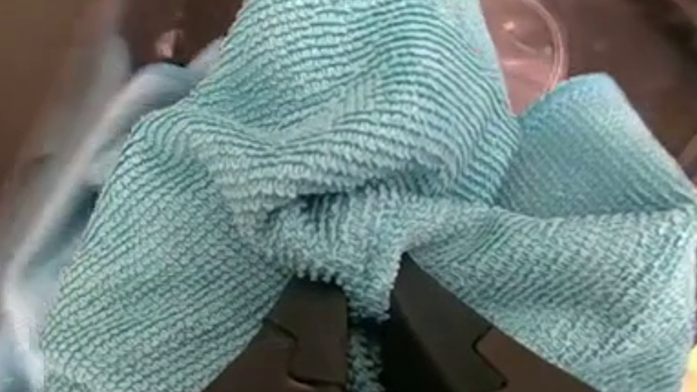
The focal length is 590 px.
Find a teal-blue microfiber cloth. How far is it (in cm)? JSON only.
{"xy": [360, 190], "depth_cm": 9.5}
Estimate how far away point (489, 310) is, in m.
0.098
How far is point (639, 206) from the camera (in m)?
0.102
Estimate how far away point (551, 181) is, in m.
0.110
